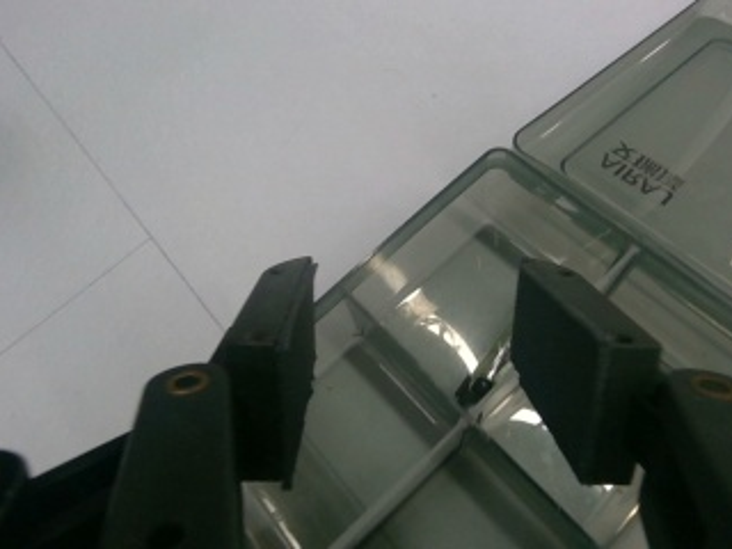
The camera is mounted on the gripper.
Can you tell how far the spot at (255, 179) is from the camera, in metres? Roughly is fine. 0.21
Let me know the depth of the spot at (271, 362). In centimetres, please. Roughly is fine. 7
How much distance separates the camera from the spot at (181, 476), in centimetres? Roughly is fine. 5
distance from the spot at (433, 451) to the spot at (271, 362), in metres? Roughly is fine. 0.09
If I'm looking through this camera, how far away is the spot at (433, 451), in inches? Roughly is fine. 6
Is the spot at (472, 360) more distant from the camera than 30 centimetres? No
